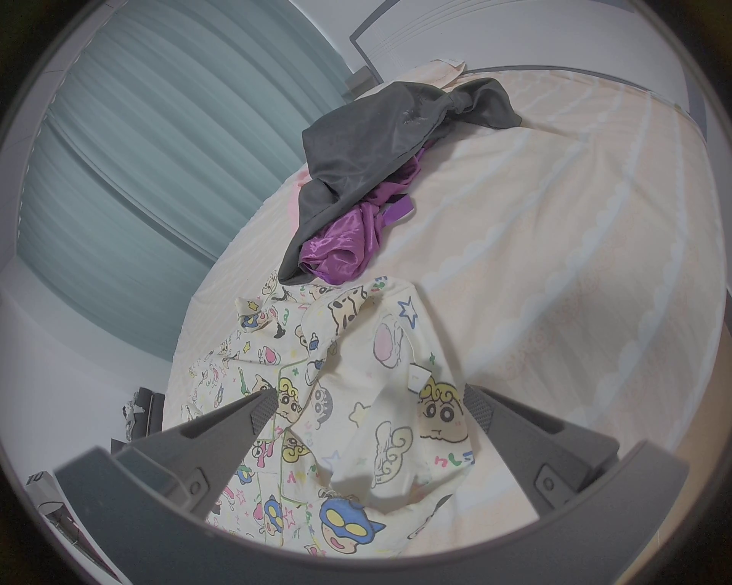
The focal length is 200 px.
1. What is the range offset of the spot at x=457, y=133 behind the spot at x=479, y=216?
8.6 cm
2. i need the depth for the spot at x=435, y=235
19.7 cm
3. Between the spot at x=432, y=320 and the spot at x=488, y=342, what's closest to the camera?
the spot at x=488, y=342
